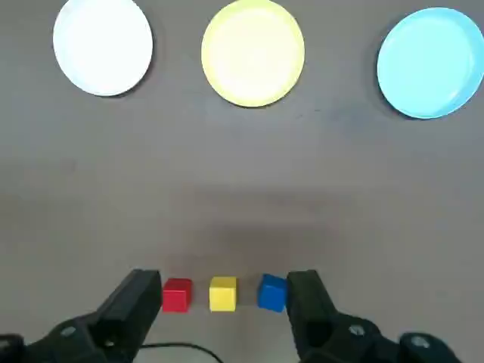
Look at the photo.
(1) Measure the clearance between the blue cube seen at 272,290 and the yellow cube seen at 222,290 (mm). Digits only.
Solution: 41
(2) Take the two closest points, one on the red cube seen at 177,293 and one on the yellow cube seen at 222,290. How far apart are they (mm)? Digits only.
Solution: 40
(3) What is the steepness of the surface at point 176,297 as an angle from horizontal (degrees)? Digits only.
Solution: 2
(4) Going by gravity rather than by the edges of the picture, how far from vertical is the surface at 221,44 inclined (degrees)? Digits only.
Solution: 80
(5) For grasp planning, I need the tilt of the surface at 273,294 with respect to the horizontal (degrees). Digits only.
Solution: 2
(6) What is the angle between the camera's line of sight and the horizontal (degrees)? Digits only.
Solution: 81
